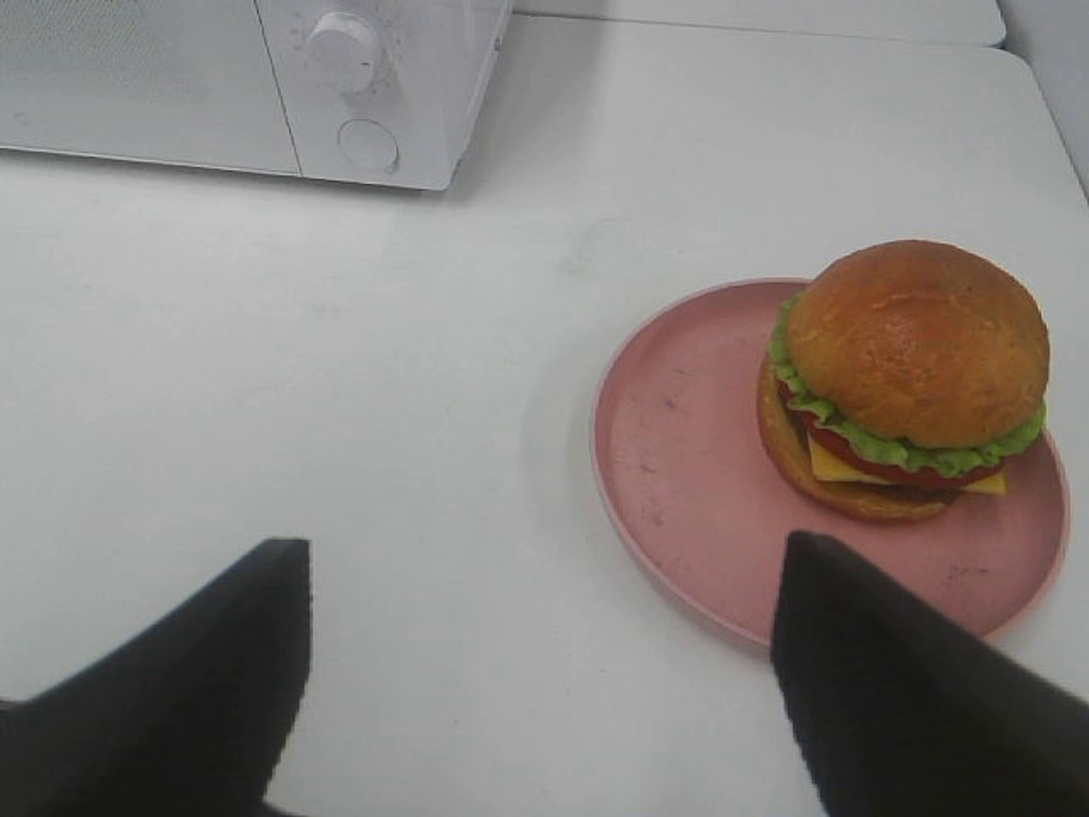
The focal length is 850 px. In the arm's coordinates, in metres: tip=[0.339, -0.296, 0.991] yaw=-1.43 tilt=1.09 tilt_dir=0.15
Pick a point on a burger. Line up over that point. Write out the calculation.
Burger: pixel (911, 377)
Going straight down, the gripper lands: below the image
Gap right in the image ≈ 0.148 m
Gap up in the image ≈ 0.166 m
Image right, in the arm's axes = (cos(yaw), sin(yaw)) = (cos(-1.43), sin(-1.43)) = (0.140, -0.990)
Image up, in the arm's axes = (-sin(yaw), cos(yaw)) = (0.990, 0.140)
Move = gap right × image right + gap up × image up = 0.148 × (0.140, -0.990) + 0.166 × (0.990, 0.140) = (0.185, -0.123) m
Target = tip + move = (0.339, -0.296) + (0.185, -0.123) = (0.524, -0.419) m
Length of the move = √(0.185² + (-0.123)²) = 0.222 m
Lined up already (within 0.02 m)? 0.222 ≥ 0.02, so no
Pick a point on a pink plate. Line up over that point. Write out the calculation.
Pink plate: pixel (698, 494)
Going straight down, the gripper lands: below the image
Gap right in the image ≈ 0.077 m
Gap up in the image ≈ 0.167 m
Image right, in the arm's axes = (cos(yaw), sin(yaw)) = (cos(-1.43), sin(-1.43)) = (0.140, -0.990)
Image up, in the arm's axes = (-sin(yaw), cos(yaw)) = (0.990, 0.140)
Move = gap right × image right + gap up × image up = 0.077 × (0.140, -0.990) + 0.167 × (0.990, 0.140) = (0.176, -0.053) m
Target = tip + move = (0.339, -0.296) + (0.176, -0.053) = (0.515, -0.349) m
Length of the move = √(0.176² + (-0.053)²) = 0.184 m
Lined up already (within 0.02 m)? 0.184 ≥ 0.02, so no
